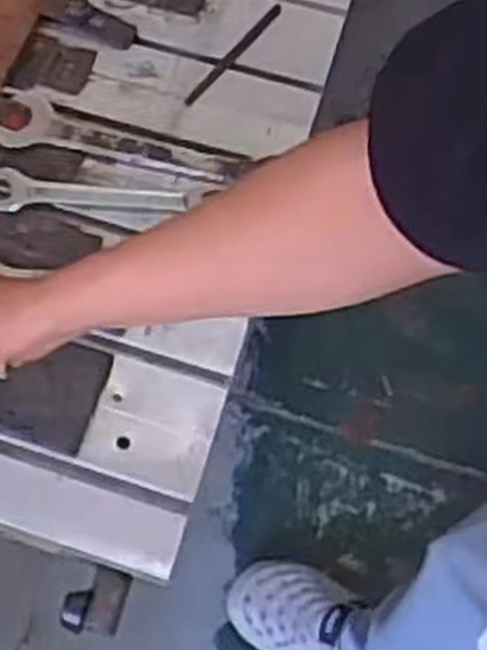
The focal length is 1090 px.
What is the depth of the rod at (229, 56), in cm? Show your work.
Opposite edges: (183, 104), (281, 6)
True span ≈ 12.7 cm
Span in the image = √((281 - 183)² + (104 - 6)²) = 139 px
Depth = focal length × true span / span in the image = 1090 × 12.7 / 139 = 99.6 cm
